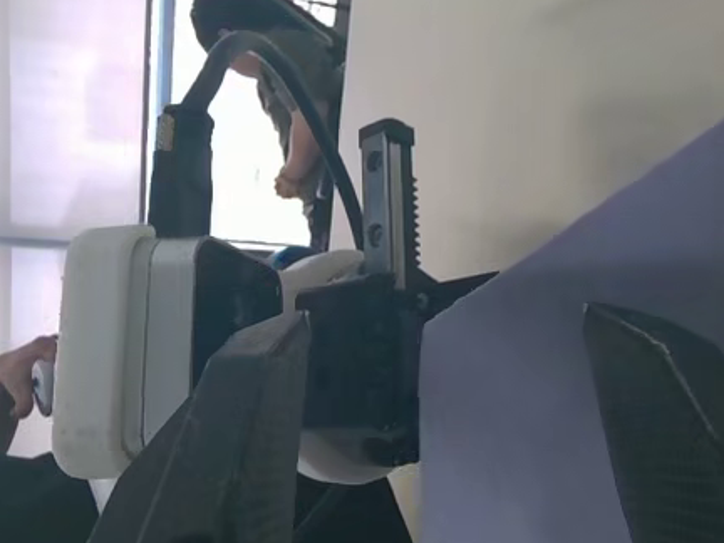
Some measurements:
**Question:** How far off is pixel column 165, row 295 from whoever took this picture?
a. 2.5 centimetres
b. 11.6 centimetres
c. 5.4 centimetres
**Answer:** b

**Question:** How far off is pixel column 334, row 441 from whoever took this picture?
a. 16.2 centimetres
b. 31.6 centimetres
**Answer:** a

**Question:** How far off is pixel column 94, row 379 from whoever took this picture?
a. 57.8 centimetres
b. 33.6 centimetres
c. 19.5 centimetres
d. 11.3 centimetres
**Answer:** d

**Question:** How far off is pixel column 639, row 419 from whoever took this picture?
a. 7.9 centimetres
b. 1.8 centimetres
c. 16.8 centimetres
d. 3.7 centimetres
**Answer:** a

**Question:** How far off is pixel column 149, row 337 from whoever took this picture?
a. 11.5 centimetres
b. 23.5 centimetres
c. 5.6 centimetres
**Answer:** a

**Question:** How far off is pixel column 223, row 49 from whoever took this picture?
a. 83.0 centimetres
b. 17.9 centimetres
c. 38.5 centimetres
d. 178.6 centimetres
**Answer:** b

